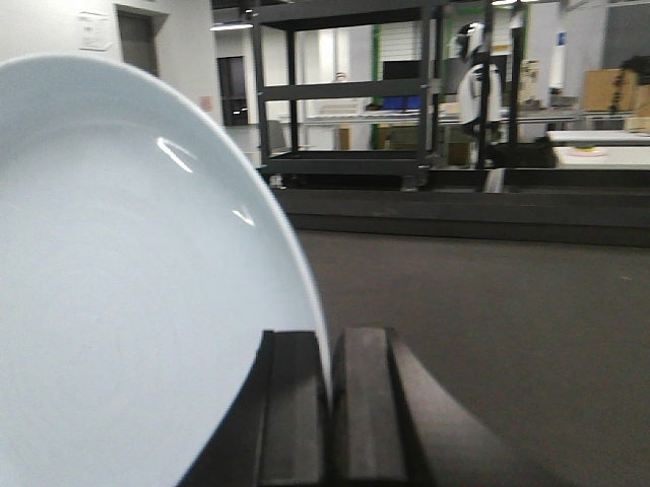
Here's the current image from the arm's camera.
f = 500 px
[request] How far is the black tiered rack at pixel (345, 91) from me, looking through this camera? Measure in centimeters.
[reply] The black tiered rack at pixel (345, 91) sits about 183 centimeters away.
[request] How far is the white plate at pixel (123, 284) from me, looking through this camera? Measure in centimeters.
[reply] The white plate at pixel (123, 284) sits about 17 centimeters away.
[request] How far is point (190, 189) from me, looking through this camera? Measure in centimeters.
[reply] Point (190, 189) sits about 16 centimeters away.
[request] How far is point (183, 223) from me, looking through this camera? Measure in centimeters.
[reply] Point (183, 223) sits about 17 centimeters away.
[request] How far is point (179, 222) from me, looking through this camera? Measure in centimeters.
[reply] Point (179, 222) sits about 17 centimeters away.
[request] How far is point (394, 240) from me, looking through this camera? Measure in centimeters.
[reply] Point (394, 240) sits about 110 centimeters away.
